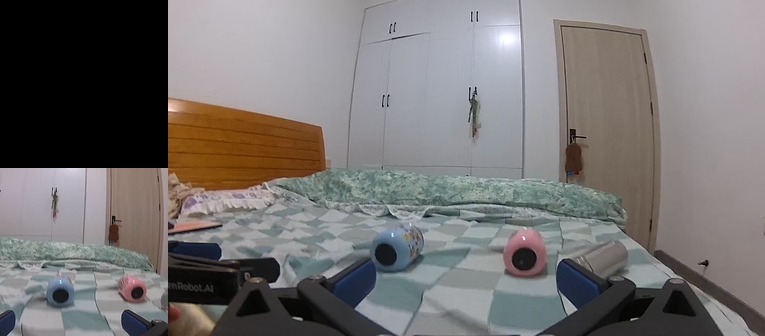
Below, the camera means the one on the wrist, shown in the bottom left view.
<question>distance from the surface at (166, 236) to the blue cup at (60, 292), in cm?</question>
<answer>234.8 cm.</answer>
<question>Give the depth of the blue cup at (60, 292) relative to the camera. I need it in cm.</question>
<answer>44.1 cm.</answer>
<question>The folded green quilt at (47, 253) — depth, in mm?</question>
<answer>1104 mm.</answer>
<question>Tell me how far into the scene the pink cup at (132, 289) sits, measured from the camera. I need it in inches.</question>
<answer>20.2 in.</answer>
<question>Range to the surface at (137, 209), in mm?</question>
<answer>2328 mm.</answer>
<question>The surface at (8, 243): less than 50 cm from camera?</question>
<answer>No.</answer>
